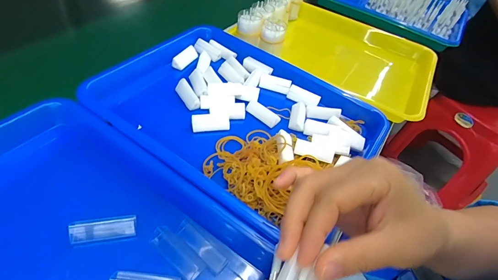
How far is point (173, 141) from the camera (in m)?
0.361
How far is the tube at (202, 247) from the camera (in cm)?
27.4
